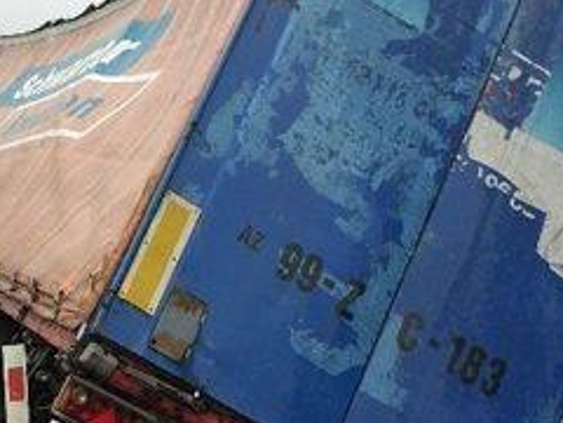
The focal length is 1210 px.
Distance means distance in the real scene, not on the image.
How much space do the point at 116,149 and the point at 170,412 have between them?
153 cm

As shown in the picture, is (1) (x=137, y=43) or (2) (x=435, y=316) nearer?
(2) (x=435, y=316)

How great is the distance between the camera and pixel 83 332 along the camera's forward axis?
500 cm

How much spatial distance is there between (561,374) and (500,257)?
2.07ft

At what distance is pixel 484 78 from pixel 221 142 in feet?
3.99

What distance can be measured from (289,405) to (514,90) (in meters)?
1.72

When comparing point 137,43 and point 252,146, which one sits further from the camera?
point 137,43

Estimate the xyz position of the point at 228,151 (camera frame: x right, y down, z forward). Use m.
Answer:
(-0.23, -0.25, 5.14)

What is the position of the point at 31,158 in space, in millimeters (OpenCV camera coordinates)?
(-1651, -355, 7884)

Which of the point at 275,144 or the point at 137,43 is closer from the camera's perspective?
the point at 275,144

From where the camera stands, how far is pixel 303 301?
5.17m

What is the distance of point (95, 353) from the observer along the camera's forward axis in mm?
4935

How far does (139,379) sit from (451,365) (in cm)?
138

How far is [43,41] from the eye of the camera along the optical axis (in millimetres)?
10036

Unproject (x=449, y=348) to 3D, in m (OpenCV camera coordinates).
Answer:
(0.72, 0.60, 5.41)

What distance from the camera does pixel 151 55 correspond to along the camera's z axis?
256 inches

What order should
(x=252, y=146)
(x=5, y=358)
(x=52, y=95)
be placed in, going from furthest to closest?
(x=52, y=95), (x=5, y=358), (x=252, y=146)

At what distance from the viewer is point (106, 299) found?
4996 mm

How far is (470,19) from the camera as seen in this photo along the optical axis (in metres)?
5.49

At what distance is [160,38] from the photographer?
256 inches

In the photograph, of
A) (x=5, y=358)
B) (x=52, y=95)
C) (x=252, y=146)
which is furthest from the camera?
(x=52, y=95)

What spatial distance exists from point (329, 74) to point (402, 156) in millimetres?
480

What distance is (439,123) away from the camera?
5.42 m
